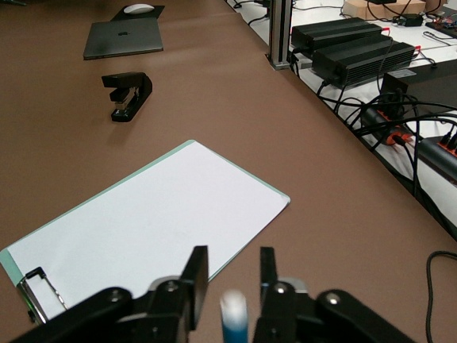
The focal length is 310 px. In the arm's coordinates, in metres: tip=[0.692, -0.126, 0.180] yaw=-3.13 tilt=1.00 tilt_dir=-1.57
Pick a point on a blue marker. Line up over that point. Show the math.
Blue marker: pixel (233, 302)
Where the gripper would land: (238, 297)
Error right in the image ≈ 0.001 m
Error up in the image ≈ -0.028 m
Image right, in the arm's axes = (cos(yaw), sin(yaw)) = (cos(-3.13), sin(-3.13)) = (-1.000, -0.012)
Image up, in the arm's axes = (-sin(yaw), cos(yaw)) = (0.012, -1.000)
Move = error right × image right + error up × image up = 0.001 × (-1.000, -0.012) + (-0.028) × (0.012, -1.000) = (-0.001, 0.028) m
Target = tip + move = (0.692, -0.126) + (-0.001, 0.028) = (0.691, -0.098) m
Distance to move = √((-0.001)² + 0.028²) = 0.028 m
Already lined up (within 0.02 m)? 0.028 ≥ 0.02, so no
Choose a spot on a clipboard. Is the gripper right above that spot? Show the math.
Clipboard: pixel (131, 236)
Where the gripper would land: (238, 297)
Error right in the image ≈ -0.145 m
Error up in the image ≈ 0.148 m
Image right, in the arm's axes = (cos(yaw), sin(yaw)) = (cos(-3.13), sin(-3.13)) = (-1.000, -0.012)
Image up, in the arm's axes = (-sin(yaw), cos(yaw)) = (0.012, -1.000)
Move = error right × image right + error up × image up = -0.145 × (-1.000, -0.012) + 0.148 × (0.012, -1.000) = (0.147, -0.146) m
Target = tip + move = (0.692, -0.126) + (0.147, -0.146) = (0.839, -0.272) m
Distance to move = √(0.147² + (-0.146)²) = 0.207 m
Lined up (within 0.02 m)? 0.207 ≥ 0.02, so no
